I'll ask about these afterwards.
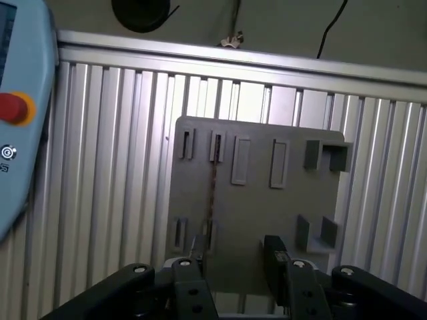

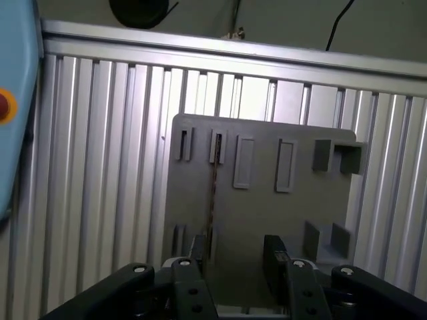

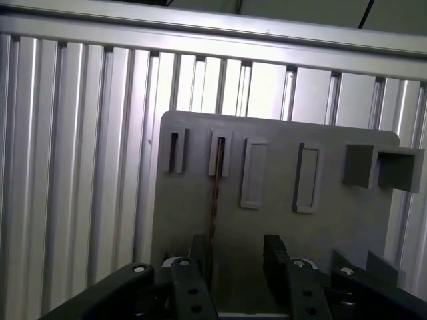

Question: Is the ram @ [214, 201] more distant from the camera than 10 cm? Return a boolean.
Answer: true

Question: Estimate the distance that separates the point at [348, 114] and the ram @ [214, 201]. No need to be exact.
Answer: 14 cm

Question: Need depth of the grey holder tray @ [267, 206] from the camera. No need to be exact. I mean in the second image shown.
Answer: 30 cm

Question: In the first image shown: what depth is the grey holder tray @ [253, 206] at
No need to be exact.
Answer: 32 cm

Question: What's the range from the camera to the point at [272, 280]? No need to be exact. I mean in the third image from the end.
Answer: 12 cm

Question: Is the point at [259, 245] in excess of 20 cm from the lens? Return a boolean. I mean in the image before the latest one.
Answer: true

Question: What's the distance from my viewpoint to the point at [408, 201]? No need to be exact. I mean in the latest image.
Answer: 24 cm

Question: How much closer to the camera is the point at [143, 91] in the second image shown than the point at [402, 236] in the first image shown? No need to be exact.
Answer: 5 cm

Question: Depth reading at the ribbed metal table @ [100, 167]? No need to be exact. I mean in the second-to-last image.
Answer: 30 cm

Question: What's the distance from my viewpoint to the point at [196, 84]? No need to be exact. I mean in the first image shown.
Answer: 32 cm

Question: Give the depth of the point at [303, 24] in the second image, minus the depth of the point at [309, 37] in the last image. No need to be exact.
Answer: 86 cm

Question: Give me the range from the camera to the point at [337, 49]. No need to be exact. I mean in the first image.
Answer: 112 cm

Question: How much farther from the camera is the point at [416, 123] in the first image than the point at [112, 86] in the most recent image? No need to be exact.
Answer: 10 cm

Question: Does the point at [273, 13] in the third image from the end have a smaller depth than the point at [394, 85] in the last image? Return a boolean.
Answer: false

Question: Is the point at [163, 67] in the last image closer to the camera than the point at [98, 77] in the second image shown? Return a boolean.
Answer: true

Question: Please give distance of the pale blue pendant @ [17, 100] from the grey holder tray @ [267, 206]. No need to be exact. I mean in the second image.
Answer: 28 cm

